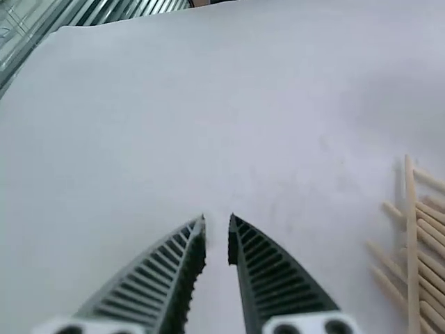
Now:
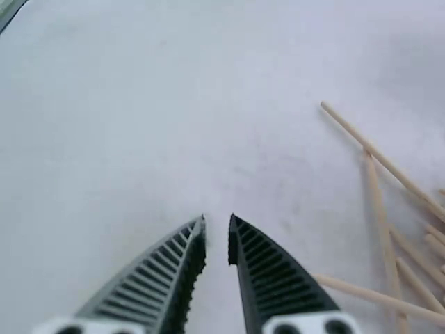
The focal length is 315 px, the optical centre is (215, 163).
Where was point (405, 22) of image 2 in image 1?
[380, 60]
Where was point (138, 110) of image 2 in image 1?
[148, 142]
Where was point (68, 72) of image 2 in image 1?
[83, 108]
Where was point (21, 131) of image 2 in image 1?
[41, 163]
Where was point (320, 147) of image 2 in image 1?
[310, 170]
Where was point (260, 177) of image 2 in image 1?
[258, 198]
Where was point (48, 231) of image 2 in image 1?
[69, 253]
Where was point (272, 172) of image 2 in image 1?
[268, 193]
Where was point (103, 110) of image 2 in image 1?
[116, 143]
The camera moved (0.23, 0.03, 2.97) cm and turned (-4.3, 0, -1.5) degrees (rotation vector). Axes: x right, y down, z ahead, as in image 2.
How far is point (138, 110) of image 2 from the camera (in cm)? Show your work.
Same point in image 1: (148, 142)
Lens distortion: small
With the camera's turn undone = (148, 142) rotated by (4.3, 0, 1.5) degrees = (148, 116)
Parallax in x = 148 - 138 = 10 px
Pixels from centre = 148 - 215 = -67 px
Depth = (focal length × move right - pixels from centre × move ahead) / parallax = (315 × 0.23 - (-67) × 2.97) / 10 = (72.45 - (-198.99)) / 10 = 271.44 / 10 = 27.1 cm
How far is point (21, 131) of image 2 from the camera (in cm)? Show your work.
Same point in image 1: (41, 163)
Lens distortion: small
With the camera's turn undone = (41, 163) rotated by (4.3, 0, 1.5) degrees = (41, 135)
Parallax in x = 41 - 21 = 20 px
Pixels from centre = 41 - 215 = -174 px
Depth = (focal length × move right - pixels from centre × move ahead) / parallax = (315 × 0.23 - (-174) × 2.97) / 20 = (72.45 - (-516.78)) / 20 = 589.23 / 20 = 29.5 cm
